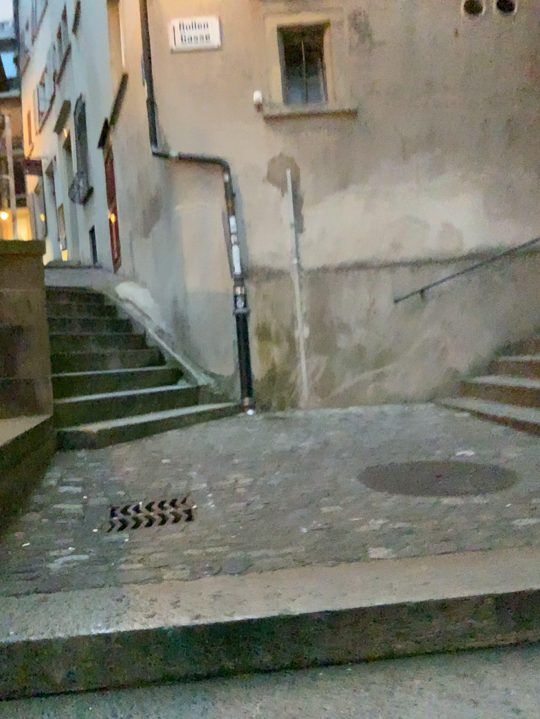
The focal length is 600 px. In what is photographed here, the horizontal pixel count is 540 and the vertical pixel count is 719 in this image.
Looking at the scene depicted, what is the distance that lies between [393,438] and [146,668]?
237 centimetres

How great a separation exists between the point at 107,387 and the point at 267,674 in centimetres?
351

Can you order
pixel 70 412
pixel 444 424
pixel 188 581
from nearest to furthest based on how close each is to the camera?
pixel 188 581
pixel 444 424
pixel 70 412

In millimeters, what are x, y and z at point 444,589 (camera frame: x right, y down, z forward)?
(467, 634, 1585)

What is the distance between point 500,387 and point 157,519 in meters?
3.28

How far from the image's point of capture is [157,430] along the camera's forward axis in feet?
14.3

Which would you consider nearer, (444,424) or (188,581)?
(188,581)

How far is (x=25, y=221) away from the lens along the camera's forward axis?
418cm

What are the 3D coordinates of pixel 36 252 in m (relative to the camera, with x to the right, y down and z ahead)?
(-1.61, -0.69, 4.13)

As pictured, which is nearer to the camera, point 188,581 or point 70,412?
point 188,581

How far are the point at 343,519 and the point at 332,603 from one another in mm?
644

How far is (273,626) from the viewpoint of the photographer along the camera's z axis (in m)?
1.54

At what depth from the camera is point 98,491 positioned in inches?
116

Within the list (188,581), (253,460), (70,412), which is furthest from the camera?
(70,412)

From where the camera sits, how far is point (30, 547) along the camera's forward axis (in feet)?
7.05

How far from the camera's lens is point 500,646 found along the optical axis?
1.55 m

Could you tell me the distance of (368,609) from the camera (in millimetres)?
1557

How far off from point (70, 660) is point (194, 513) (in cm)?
97

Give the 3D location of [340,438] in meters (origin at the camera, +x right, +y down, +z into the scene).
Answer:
(0.45, 0.54, 3.73)

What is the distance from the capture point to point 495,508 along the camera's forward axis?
7.13 feet

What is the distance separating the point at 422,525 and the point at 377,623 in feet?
1.87

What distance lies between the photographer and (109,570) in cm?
186
